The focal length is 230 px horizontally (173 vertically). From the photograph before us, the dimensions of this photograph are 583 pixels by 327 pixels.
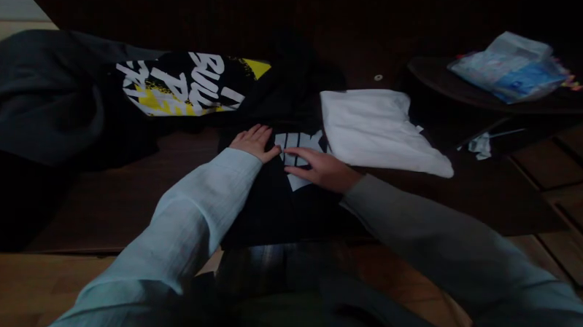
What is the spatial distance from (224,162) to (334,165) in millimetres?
173

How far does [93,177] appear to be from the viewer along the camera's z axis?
1.181 ft

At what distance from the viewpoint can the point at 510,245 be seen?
0.874ft

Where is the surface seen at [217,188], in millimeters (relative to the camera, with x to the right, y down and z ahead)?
(-105, 47, 318)

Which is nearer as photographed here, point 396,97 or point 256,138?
point 256,138

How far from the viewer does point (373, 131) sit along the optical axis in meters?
0.477

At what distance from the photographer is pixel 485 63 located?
42.4 centimetres

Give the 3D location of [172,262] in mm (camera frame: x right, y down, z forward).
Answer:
(-126, 138, 233)

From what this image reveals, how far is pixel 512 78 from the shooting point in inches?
15.32

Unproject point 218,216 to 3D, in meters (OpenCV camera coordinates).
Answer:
(-0.096, 0.093, 0.296)

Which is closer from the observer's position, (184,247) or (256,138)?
(184,247)

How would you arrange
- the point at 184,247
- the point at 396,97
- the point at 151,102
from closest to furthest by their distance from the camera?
1. the point at 184,247
2. the point at 151,102
3. the point at 396,97

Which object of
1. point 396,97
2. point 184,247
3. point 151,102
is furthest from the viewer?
point 396,97

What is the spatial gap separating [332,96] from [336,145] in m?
0.174

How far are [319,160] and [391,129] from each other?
248 mm

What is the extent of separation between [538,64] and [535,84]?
1.81 inches

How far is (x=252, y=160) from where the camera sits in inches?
15.07

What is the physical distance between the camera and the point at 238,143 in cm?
41.8

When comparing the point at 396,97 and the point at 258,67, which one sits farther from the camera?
the point at 396,97

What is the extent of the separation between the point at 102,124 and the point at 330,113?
1.387 ft

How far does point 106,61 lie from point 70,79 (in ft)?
0.244

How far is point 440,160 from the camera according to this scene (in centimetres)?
46.7

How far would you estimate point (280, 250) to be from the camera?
0.515m
